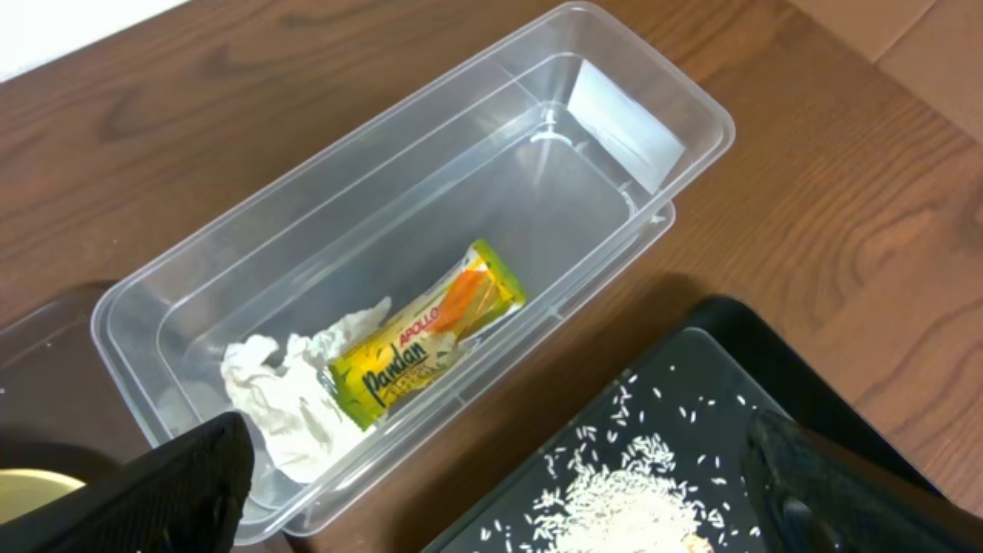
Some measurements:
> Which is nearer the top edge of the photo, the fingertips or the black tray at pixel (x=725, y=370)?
The black tray at pixel (x=725, y=370) is nearer the top of the photo than the fingertips.
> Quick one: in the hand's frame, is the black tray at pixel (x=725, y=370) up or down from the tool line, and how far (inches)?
The up/down offset of the black tray at pixel (x=725, y=370) from the tool axis, in gripper coordinates, is 4.6in down.
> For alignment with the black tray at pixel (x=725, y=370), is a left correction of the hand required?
No
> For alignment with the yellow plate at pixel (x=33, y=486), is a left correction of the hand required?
Yes
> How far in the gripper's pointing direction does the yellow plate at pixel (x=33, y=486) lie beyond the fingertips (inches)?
Close to 4.7in.
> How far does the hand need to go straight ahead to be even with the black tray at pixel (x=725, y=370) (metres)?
0.193m from the fingertips.
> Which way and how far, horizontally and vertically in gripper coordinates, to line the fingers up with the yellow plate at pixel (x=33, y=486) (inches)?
Move the gripper 9.5in to the left and 5.5in down.
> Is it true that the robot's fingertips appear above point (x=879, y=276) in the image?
No.
